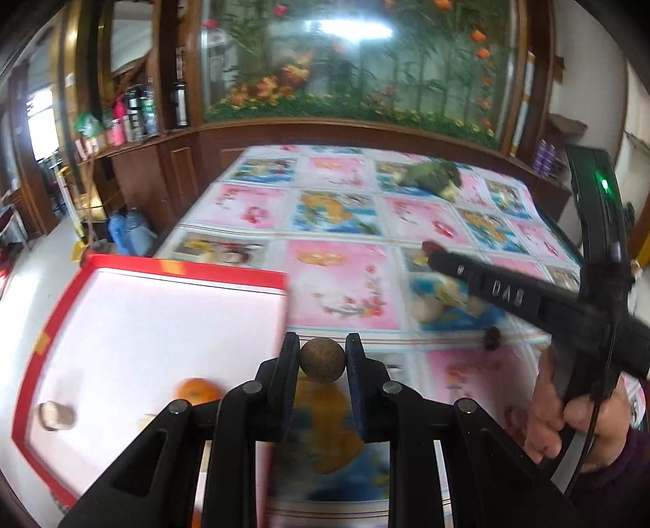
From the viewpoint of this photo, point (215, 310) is 219 millimeters away.
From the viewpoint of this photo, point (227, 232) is 319 millimeters away.
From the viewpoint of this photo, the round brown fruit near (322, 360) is 110 millimeters away.
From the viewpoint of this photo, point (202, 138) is 1116 millimeters away.
